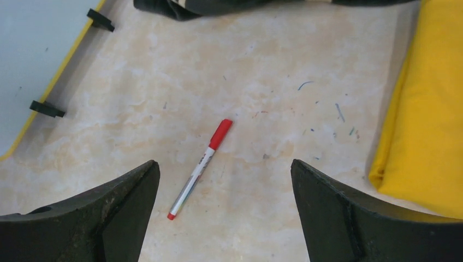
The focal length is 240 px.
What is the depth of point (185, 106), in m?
0.323
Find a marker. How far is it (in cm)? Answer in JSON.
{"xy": [224, 126], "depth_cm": 29.6}
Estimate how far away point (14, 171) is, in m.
0.355
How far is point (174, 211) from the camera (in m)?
0.285
